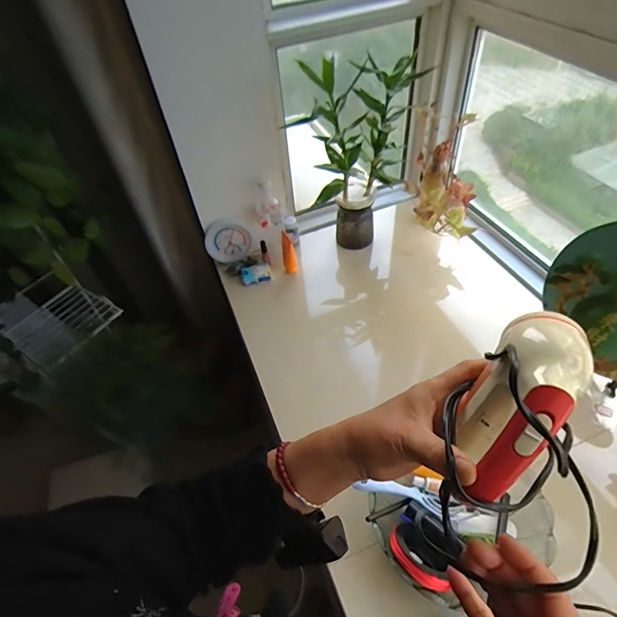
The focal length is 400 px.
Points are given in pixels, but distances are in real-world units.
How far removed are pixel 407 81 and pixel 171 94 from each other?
1.615 feet

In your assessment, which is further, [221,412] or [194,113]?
[221,412]

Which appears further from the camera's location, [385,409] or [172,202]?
[172,202]

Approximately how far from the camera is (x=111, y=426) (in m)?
1.199

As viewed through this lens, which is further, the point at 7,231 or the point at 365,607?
the point at 7,231

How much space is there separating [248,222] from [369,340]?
2.020 feet

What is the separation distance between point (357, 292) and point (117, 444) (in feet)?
2.969

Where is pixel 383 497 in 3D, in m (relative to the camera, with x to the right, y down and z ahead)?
(0.119, 0.299, 0.635)

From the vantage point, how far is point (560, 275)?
808 millimetres

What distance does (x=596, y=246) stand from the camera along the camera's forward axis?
74.9 cm

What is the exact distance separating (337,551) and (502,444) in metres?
0.201

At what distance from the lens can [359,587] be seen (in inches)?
24.04

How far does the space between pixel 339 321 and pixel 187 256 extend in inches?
22.17

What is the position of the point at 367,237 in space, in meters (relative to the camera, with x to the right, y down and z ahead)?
(0.162, -0.196, 1.103)

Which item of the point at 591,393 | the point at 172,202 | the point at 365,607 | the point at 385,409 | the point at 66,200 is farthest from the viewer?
the point at 172,202

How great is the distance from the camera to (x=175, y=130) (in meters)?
0.903

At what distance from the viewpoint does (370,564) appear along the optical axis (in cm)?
61.9

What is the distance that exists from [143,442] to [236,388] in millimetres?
332

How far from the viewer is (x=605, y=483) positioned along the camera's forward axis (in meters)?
0.843

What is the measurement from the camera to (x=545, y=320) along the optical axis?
280mm

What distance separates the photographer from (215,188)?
1049 millimetres

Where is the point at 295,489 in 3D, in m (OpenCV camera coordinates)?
(-0.011, 0.156, 0.345)

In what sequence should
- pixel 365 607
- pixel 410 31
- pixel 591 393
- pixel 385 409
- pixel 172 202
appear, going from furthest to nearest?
pixel 172 202 → pixel 410 31 → pixel 591 393 → pixel 365 607 → pixel 385 409
